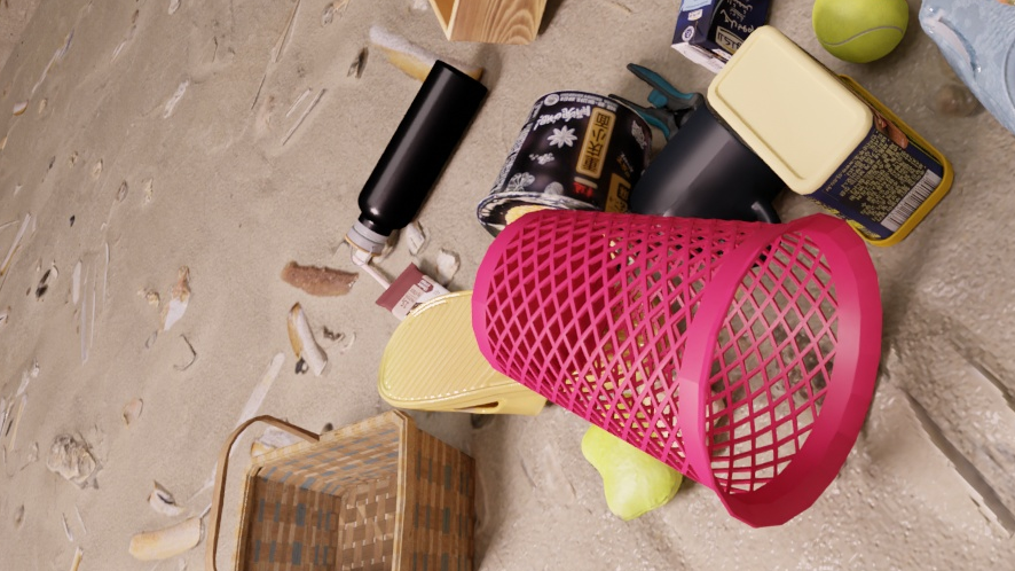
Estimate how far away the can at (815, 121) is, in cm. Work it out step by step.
Edges: (729, 59), (923, 220)
True size parallel to the image plane: about 16.9 cm
Apparent size = sqrt((923 - 729)^2 + (220 - 59)^2) = 252 px
Focal length: about 1050 px
Distance = focal length * true size / apparent size = 1050 * 16.9 / 252 = 70.4 cm
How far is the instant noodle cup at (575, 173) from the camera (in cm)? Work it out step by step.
Edges: (479, 221), (649, 126)
True size parallel to the image plane: about 15.9 cm
Apparent size = sqrt((649 - 479)^2 + (221 - 126)^2) = 195 px
Distance = focal length * true size / apparent size = 1050 * 15.9 / 195 = 85.6 cm
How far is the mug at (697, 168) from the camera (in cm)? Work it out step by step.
Edges: (634, 186), (785, 186)
True size parallel to the image plane: about 11.0 cm
Apparent size = 785 - 634 = 151 px
Distance = focal length * true size / apparent size = 1050 * 11.0 / 151 = 76.5 cm
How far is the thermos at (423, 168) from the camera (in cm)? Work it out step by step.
Edges: (465, 73), (361, 251)
True size parallel to the image plane: about 21.4 cm
Apparent size = sqrt((465 - 361)^2 + (251 - 73)^2) = 206 px
Distance = focal length * true size / apparent size = 1050 * 21.4 / 206 = 109.1 cm
